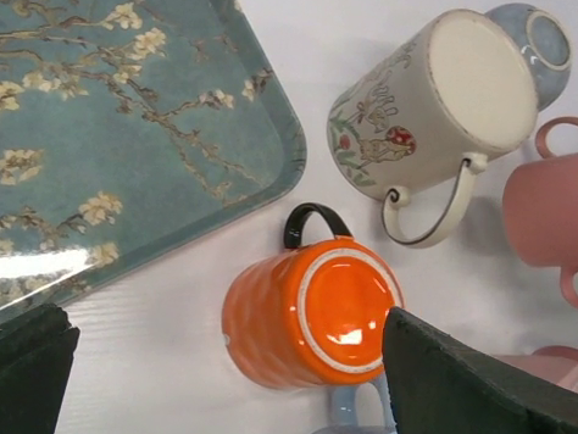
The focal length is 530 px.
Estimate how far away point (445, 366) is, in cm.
10.0
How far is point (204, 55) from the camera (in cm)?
38.2
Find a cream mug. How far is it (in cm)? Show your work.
Pixel: (433, 116)
Endpoints: (385, 58), (479, 172)
Size in the image = sqrt((479 - 385)^2 + (172 - 58)^2) = 148 px
Real size ≈ 10.0 cm
Depth = focal length * real size / size in the image = 530 * 10.0 / 148 = 35.8 cm
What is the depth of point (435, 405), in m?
0.106
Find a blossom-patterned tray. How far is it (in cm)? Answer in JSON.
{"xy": [6, 118], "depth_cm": 31.5}
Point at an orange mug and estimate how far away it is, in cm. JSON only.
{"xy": [311, 299], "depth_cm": 28.7}
